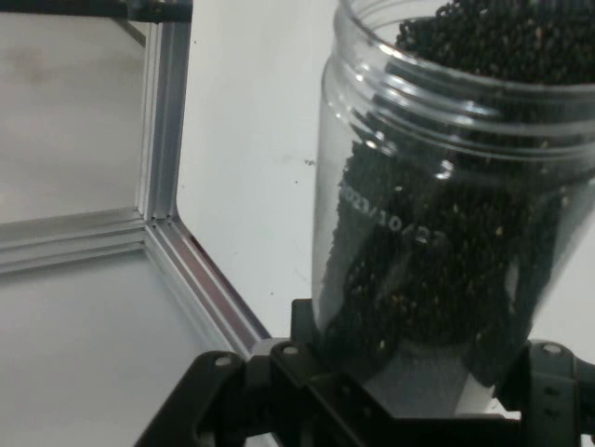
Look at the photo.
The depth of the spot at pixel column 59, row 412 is 28.5 inches.
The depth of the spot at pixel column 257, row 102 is 23.0 inches.
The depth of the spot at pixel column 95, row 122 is 59.7 inches.
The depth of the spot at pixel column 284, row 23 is 20.7 inches.
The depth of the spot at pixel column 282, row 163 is 22.1 inches.
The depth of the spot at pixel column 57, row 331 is 33.0 inches.
